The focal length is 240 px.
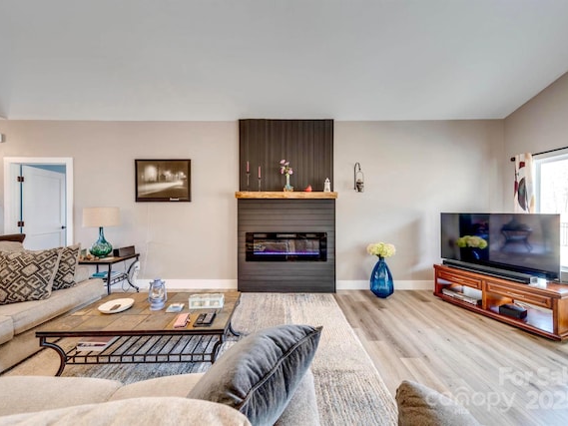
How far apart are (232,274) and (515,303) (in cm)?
351

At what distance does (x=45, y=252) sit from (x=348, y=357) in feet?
9.00

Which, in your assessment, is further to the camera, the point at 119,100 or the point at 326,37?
the point at 119,100

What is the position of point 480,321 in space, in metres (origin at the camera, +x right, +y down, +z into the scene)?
(2.09, 1.16, 2.58)

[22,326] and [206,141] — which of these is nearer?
[22,326]

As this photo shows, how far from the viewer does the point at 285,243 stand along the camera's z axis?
3.56 meters

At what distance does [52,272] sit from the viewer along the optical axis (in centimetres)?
202

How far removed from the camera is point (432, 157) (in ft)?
11.9

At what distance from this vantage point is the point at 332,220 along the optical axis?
3.53 metres

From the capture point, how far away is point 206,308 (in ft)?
6.22

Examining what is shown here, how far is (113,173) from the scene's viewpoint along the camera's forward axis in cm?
356

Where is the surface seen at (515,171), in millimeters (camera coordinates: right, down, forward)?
(3193, -578, 3346)

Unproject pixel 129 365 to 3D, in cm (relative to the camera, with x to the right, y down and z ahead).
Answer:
(-118, 117, 183)

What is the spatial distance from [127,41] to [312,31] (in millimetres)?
1864

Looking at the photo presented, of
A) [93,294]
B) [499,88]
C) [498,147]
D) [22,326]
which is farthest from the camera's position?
[498,147]

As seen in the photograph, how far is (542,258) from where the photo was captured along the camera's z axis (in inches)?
97.5

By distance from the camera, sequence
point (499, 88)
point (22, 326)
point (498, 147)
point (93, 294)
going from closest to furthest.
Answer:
point (22, 326), point (93, 294), point (499, 88), point (498, 147)

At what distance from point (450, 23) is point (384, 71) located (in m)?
0.66

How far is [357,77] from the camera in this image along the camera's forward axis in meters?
2.85

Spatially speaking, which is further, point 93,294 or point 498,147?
point 498,147

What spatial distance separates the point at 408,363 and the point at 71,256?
10.1 ft

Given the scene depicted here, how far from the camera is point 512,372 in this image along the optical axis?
1823 mm

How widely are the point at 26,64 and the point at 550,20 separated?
5.37m
